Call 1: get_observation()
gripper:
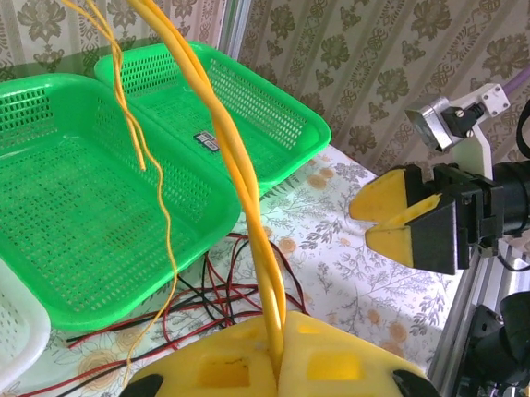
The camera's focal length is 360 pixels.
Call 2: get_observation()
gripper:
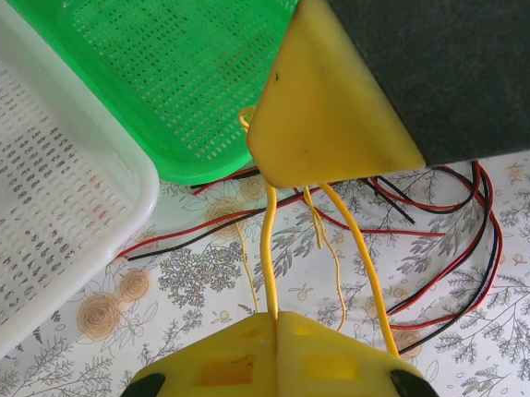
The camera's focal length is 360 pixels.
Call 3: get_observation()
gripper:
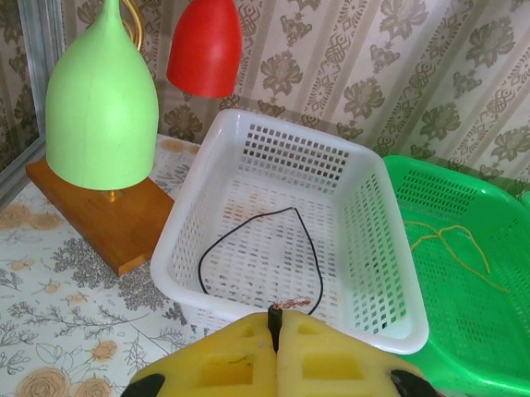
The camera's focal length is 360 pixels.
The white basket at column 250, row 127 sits 0.56 m from the camera.
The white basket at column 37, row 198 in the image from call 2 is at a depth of 0.36 m.
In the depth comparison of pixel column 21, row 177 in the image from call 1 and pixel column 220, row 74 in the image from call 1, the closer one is pixel column 21, row 177 in the image from call 1.
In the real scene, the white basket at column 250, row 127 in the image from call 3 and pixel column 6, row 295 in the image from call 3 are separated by 0.37 m, point to point.
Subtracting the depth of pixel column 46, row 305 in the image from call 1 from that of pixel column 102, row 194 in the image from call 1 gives 0.21 m.
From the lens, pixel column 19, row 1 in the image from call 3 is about 0.49 m away.
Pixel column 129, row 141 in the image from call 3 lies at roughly 0.26 m from the camera.
